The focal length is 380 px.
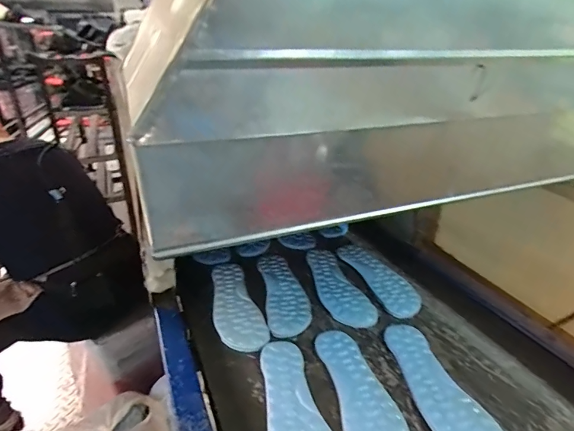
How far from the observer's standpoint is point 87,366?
1124 millimetres

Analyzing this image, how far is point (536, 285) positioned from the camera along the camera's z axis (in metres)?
0.663

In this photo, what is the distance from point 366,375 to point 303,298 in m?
0.192

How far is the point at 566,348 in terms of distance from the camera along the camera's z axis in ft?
1.981

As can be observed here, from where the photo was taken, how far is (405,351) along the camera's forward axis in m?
0.582

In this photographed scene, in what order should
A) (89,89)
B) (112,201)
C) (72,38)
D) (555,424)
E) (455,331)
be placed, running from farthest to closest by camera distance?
(72,38), (89,89), (112,201), (455,331), (555,424)

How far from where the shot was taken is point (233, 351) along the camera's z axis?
1.952 ft

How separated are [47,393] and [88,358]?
1.346ft

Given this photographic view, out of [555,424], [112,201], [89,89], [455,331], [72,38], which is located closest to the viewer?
[555,424]

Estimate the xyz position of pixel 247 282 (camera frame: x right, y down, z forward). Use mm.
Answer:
(-78, 132, 756)

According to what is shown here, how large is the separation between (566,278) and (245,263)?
57.2 centimetres

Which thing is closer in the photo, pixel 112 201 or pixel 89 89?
pixel 112 201

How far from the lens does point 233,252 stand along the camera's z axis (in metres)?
0.846

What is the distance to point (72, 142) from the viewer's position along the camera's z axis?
2.572 meters

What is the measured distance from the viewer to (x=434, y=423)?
0.484 m

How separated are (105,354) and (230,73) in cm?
111.8

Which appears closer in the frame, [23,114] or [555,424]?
[555,424]

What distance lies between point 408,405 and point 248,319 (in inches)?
10.79

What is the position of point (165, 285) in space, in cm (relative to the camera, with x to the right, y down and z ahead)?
(-21.0, 12.0, 66.1)

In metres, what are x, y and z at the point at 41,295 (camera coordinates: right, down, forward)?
(-0.640, 0.210, 1.000)

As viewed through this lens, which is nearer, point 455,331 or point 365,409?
point 365,409

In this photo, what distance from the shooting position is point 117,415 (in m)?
1.011

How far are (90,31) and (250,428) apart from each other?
2713 mm
